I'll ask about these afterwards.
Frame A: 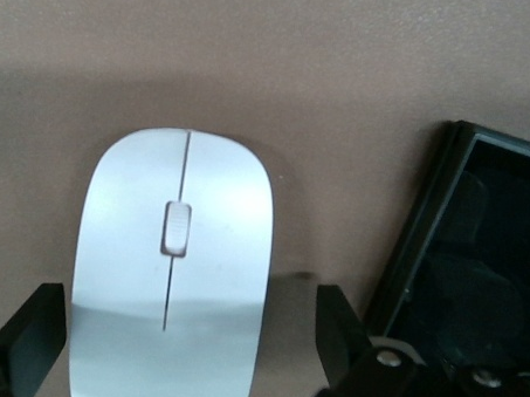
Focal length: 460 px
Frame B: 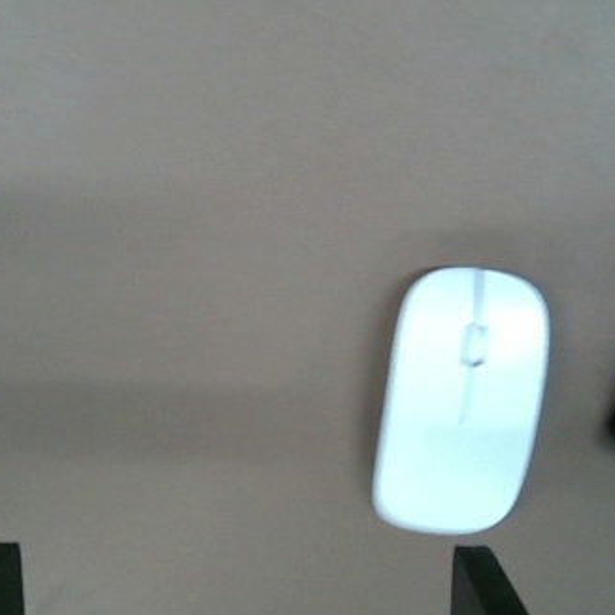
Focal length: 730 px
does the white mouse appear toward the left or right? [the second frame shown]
Right

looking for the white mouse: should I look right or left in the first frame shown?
Left

